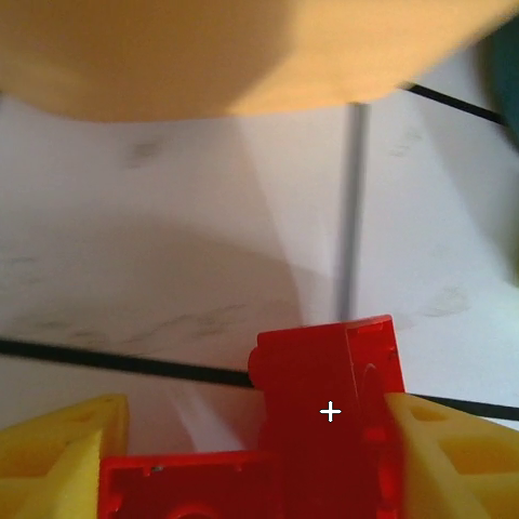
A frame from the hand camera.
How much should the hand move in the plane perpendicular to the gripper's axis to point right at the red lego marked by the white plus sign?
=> Adjust 18mm to the right and 8mm up.
